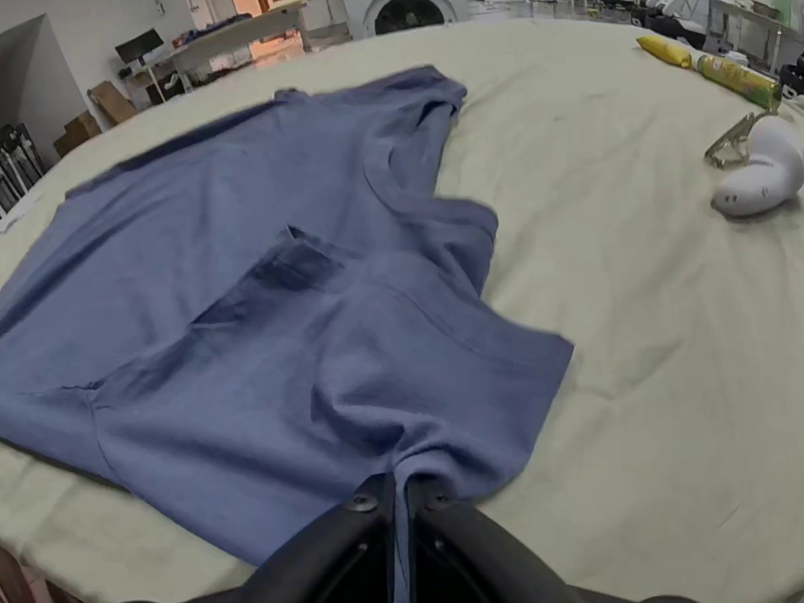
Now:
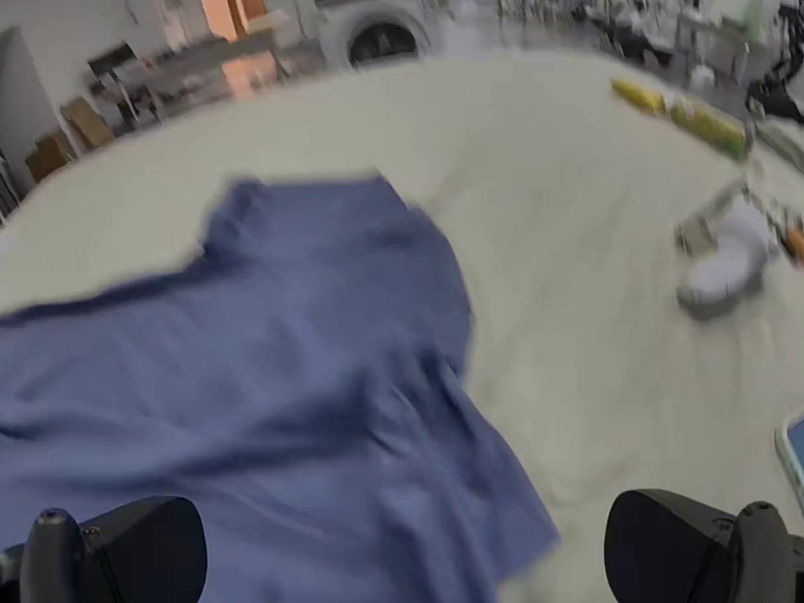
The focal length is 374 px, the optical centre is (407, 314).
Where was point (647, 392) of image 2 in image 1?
[686, 284]
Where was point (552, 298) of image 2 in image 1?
[574, 194]
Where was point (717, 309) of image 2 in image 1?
[755, 214]
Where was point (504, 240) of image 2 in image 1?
[522, 148]
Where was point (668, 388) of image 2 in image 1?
[709, 281]
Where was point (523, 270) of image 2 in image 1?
[542, 171]
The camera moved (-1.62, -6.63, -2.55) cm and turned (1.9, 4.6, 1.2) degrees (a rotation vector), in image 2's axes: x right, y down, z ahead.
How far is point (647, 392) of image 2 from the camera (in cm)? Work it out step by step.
Match in image 1: (686, 284)
Lens distortion: too large to triangulate
Estimated depth ≈ 21.3 cm
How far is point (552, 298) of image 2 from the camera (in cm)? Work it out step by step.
Match in image 1: (574, 194)
Lens distortion: too large to triangulate
Estimated depth ≈ 27.5 cm
